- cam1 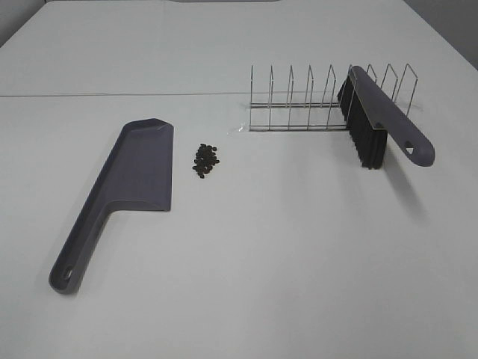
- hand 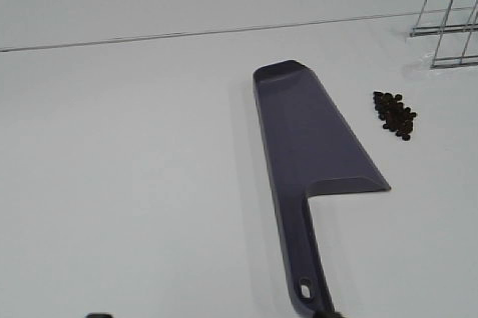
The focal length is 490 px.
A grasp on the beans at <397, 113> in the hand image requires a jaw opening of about 38 millimeters.
